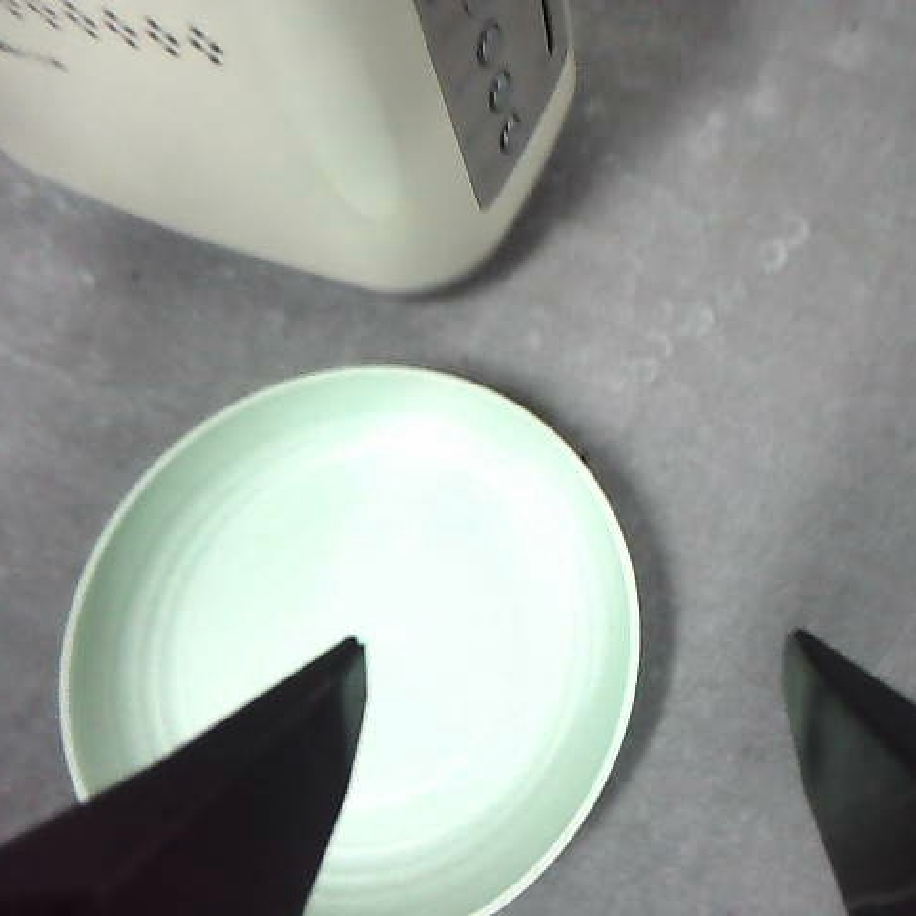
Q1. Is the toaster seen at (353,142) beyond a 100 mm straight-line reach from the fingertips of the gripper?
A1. yes

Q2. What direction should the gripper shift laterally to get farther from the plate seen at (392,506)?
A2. right

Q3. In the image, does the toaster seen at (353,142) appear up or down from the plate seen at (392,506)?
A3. up

